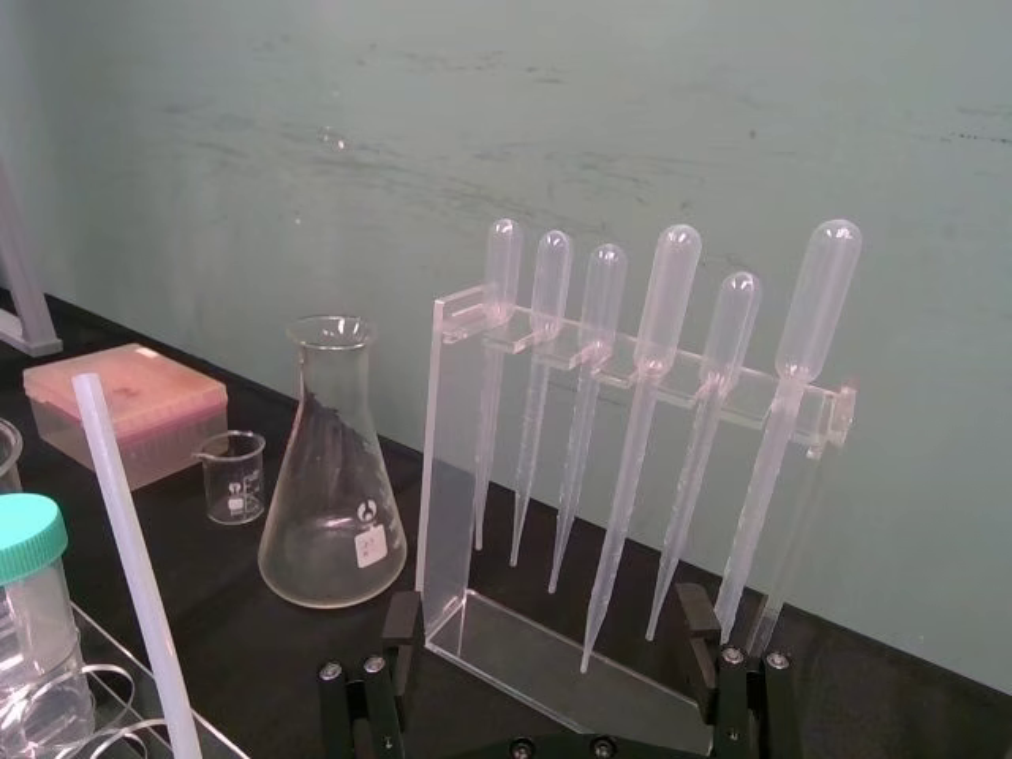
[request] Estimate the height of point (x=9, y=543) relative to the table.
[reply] about 12.6 cm
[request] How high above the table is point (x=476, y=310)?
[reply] about 18.5 cm
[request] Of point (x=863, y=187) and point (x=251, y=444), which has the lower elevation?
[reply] point (x=251, y=444)
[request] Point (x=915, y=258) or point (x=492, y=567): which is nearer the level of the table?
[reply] point (x=492, y=567)
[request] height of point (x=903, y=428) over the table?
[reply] about 3.9 cm
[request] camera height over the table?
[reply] about 26.4 cm
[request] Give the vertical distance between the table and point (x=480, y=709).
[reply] about 0.0 cm
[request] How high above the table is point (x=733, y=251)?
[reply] about 16.4 cm
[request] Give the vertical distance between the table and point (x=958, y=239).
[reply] about 20.8 cm
